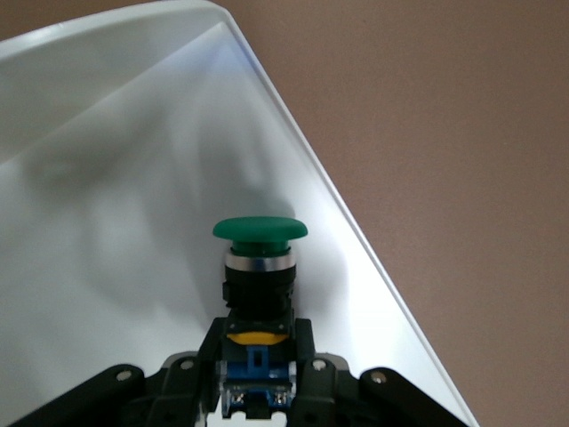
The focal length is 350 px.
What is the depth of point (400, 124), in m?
0.23
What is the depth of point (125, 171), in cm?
15.8
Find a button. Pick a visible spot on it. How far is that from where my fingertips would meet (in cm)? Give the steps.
Where the fingertips would meet: at (264, 340), depth ≈ 16.4 cm
Button: at (260, 233), depth ≈ 13.4 cm
Forward = object depth − fingertip depth = 13.4 − 16.4 = -3.0 cm
Right of the fingertips ≈ 0.1 cm
Down from the fingertips ≈ -5.2 cm
Straight-line distance = √(forward² + right² + down²) = √((-3.0)² + 0.1² + (-5.2)²) = 6.0 cm
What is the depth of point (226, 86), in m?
0.15
